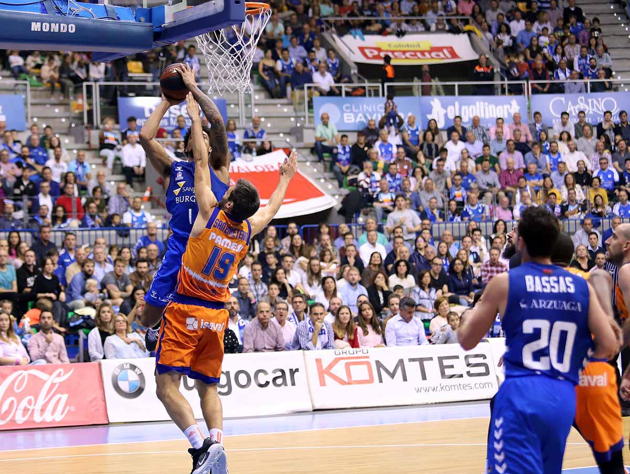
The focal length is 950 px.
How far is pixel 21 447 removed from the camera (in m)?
10.1

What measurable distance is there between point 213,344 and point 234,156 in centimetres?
1199

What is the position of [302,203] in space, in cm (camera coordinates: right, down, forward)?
(-25, -66, 1872)

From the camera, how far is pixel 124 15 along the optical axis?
332 inches

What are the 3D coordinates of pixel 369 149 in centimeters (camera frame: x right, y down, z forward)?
(116, -188, 2044)

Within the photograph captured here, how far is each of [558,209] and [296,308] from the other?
7.36 meters

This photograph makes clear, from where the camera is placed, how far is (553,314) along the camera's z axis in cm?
470

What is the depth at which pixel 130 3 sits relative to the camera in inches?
342

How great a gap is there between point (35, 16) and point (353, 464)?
15.3 ft

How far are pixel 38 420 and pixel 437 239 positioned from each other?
8954mm

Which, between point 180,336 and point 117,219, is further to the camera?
point 117,219

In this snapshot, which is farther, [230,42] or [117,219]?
[117,219]

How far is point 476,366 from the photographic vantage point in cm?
1390

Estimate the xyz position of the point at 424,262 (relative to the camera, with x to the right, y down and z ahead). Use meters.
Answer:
(1.94, 0.44, 16.84)

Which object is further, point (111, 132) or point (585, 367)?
point (111, 132)

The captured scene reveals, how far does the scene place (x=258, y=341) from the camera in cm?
1363

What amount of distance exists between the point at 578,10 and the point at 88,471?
74.5ft

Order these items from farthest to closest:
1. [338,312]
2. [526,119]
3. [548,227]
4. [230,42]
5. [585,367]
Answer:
[526,119] > [338,312] > [230,42] > [585,367] > [548,227]

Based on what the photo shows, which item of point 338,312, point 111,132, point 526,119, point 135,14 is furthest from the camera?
point 526,119

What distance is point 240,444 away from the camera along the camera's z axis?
9.85 meters

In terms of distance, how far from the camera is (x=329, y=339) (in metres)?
13.9

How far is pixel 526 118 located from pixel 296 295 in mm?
10568

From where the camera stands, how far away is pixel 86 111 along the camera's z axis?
795 inches
